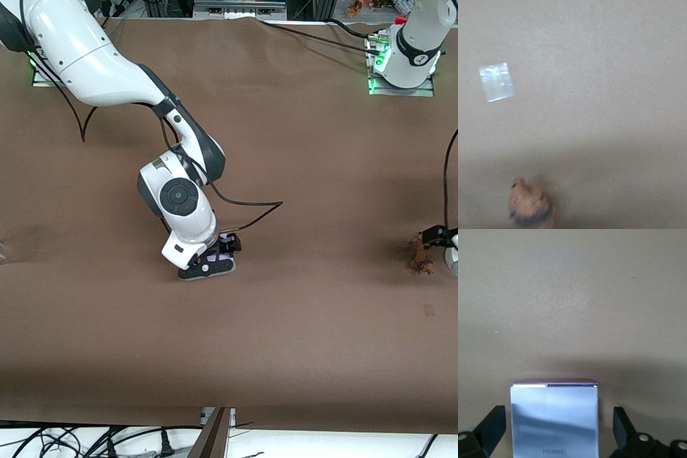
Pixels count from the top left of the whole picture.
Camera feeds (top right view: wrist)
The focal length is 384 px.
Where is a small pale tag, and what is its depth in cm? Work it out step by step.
Pixel: (496, 83)
Edge pixels: (492, 65), (501, 99)
Span in pixels = sqrt((501 - 492)**2 + (99 - 65)**2) = 35 px
Physical span ~ 3.0 cm
Depth = focal length * physical span / span in pixels = 384 * 3.0 / 35 = 32.9 cm
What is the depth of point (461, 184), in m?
0.35
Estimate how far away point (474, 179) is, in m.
0.35
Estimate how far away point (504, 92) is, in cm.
33.7
